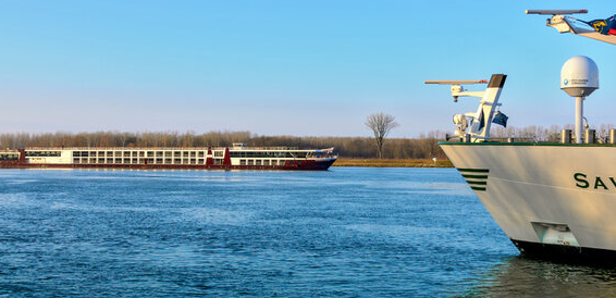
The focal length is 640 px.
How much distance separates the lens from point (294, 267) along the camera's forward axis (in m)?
22.3

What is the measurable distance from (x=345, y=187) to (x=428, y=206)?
93.2ft

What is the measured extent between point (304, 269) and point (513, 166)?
25.4 ft

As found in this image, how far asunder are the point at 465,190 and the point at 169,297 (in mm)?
59618

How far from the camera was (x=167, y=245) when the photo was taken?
27473 millimetres

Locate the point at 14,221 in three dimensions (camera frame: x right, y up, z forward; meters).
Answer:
(-16.33, -4.03, 36.50)

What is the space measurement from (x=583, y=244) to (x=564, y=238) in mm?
694

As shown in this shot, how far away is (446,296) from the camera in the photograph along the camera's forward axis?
1774 cm

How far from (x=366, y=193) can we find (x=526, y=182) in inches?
1812

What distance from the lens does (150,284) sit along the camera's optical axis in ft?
63.1

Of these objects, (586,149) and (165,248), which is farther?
(165,248)

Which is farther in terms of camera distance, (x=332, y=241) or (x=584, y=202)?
(x=332, y=241)

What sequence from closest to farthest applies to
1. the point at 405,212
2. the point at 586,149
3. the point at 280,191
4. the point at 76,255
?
the point at 586,149
the point at 76,255
the point at 405,212
the point at 280,191

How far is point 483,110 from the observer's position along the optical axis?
84.7 feet

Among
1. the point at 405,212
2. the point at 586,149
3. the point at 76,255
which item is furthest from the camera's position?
the point at 405,212

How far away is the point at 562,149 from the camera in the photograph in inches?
761

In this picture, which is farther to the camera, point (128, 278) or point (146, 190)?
point (146, 190)

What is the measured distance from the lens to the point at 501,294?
706 inches

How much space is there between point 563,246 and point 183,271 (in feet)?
41.3

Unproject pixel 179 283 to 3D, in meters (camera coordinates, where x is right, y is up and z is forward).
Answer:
(-3.85, -4.02, 19.44)

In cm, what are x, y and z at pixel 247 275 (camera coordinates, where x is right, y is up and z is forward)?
(-193, -406, 2074)

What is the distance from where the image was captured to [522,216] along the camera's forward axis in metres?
21.5

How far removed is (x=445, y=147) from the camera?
72.9ft
